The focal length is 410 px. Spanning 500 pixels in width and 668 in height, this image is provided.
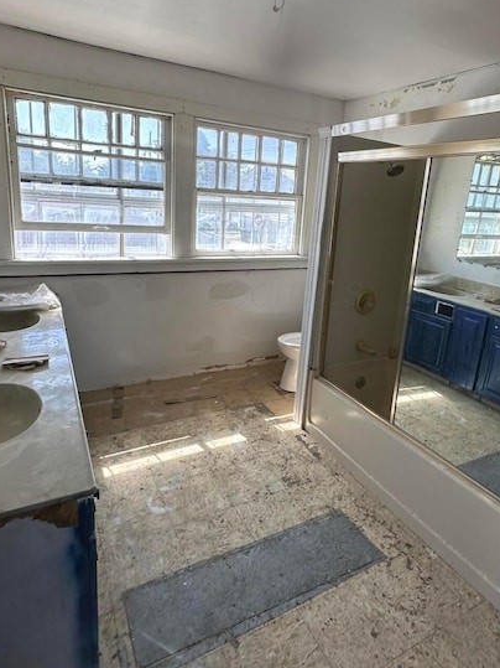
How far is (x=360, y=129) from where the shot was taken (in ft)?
6.69

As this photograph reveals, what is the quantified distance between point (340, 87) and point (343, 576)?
124 inches

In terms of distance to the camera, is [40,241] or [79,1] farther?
[40,241]

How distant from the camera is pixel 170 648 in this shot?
4.94ft

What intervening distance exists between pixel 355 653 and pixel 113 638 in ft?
2.69

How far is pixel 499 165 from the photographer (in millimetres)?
2176

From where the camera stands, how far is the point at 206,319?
11.2ft

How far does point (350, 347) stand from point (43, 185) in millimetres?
2258

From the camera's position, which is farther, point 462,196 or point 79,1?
point 462,196

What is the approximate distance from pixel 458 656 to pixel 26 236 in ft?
10.1

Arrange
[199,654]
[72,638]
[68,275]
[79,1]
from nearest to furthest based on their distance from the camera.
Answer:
[72,638], [199,654], [79,1], [68,275]

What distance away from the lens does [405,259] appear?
2.41 metres

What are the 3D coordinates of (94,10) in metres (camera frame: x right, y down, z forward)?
(-0.79, -1.66, 2.02)

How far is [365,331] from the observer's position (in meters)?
2.60

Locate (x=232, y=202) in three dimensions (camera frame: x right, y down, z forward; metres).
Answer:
(-0.13, -1.09, 3.27)

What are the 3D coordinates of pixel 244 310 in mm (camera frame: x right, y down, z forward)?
(-32, -228, 3551)

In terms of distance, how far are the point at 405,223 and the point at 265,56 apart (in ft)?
4.48

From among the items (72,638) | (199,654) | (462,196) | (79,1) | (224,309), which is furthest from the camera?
(224,309)

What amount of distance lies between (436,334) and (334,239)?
0.91 metres

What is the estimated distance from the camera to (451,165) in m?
2.26

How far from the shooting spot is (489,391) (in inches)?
94.8

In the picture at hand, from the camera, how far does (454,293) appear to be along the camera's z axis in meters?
2.60

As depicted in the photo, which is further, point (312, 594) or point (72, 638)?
point (312, 594)
